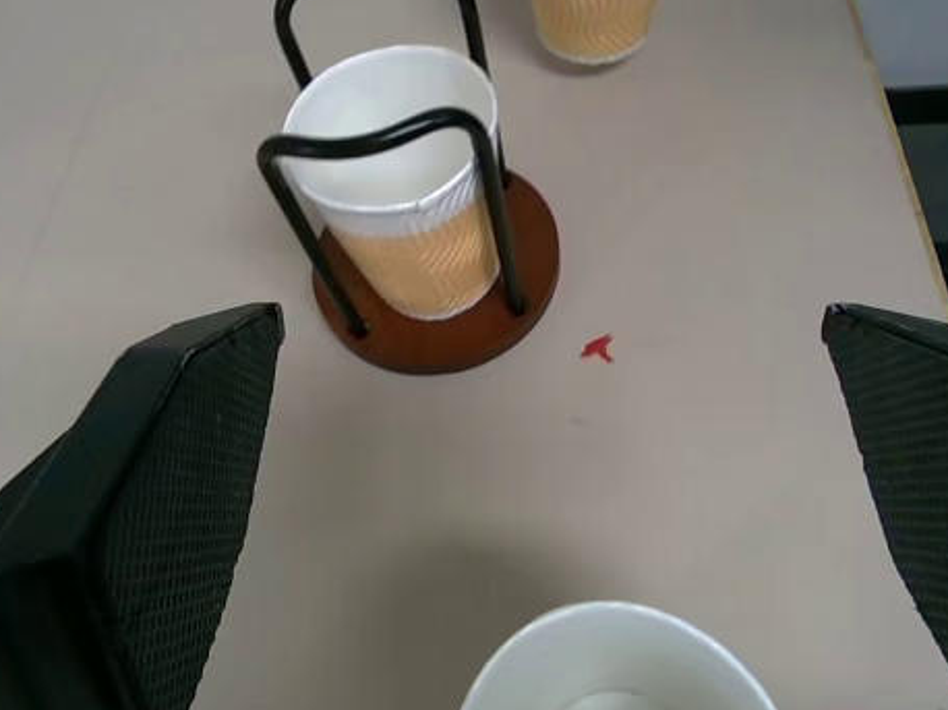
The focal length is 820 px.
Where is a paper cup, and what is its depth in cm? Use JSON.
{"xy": [605, 679], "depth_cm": 23.8}
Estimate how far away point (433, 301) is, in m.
0.306
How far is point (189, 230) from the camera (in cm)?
37.5
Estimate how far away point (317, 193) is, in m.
0.251
